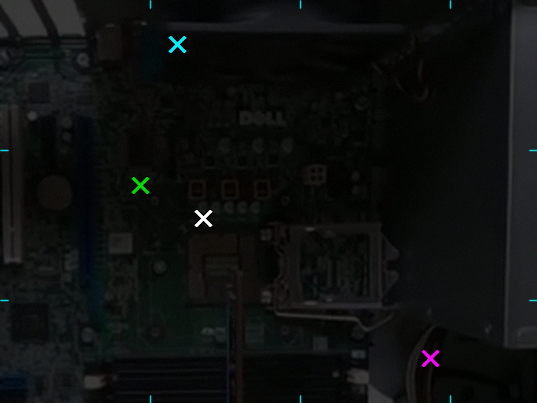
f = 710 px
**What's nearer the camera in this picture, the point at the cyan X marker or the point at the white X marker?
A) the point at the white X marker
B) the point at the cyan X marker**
B

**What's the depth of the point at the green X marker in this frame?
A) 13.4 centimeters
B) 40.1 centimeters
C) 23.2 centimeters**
B

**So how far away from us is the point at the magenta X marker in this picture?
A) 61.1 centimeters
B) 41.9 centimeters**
B

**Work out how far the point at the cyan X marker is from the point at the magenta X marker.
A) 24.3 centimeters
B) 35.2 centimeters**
A

